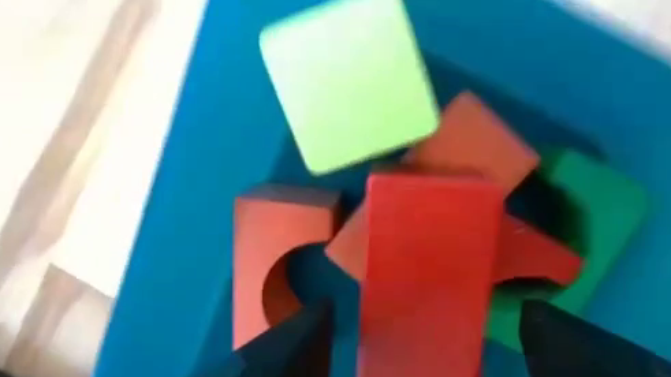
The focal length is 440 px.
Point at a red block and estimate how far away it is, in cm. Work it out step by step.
Pixel: (433, 213)
Endpoints: (362, 291), (488, 300)
Size in pixels = √((488 - 362)² + (300 - 291)²) = 126 px
True size ≈ 3.0 cm
Distance = focal length · true size / size in pixels = 440 · 3.0 / 126 = 10.5 cm
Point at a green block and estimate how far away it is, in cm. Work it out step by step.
Pixel: (346, 67)
Endpoints: (282, 104), (419, 54)
Size in pixels = √((419 - 282)² + (104 - 54)²) = 146 px
True size ≈ 2.8 cm
Distance = focal length · true size / size in pixels = 440 · 2.8 / 146 = 8.4 cm
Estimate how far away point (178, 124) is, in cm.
9.1
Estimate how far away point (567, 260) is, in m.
0.124
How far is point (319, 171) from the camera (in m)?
0.091
